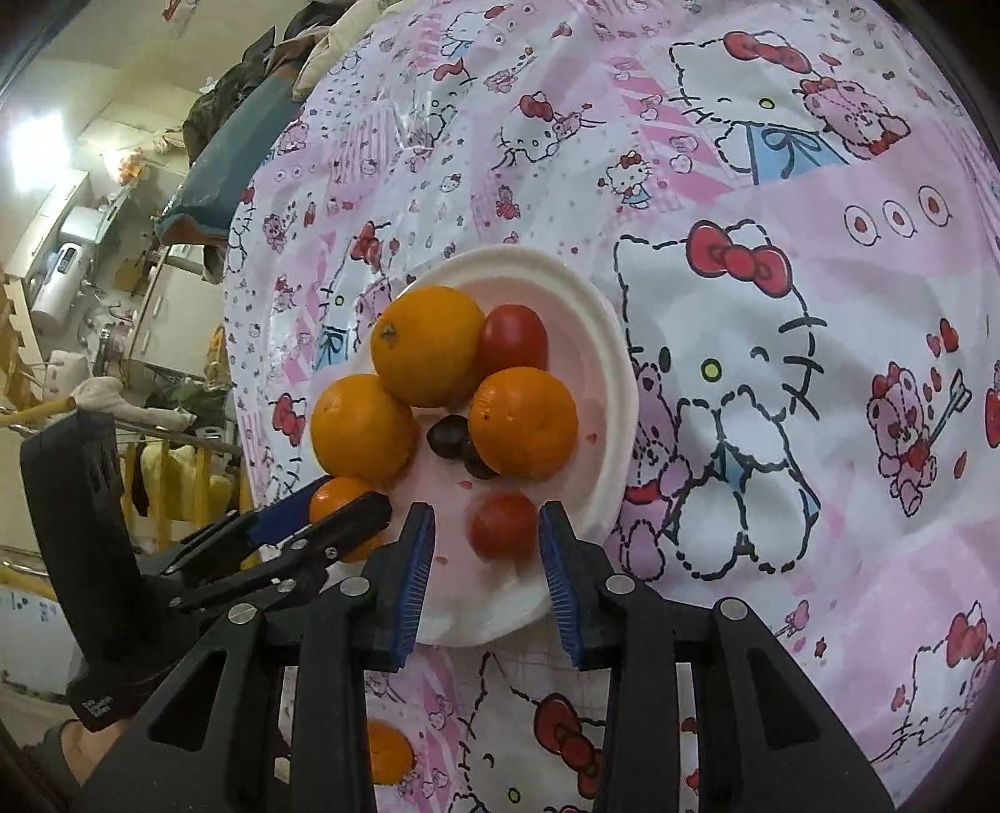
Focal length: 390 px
The estimated width of the orange at [522, 413] is 4.3 cm.
The actual distance between the plate at [477, 602] and the red tomato at [512, 339] is close to 11.5 cm.
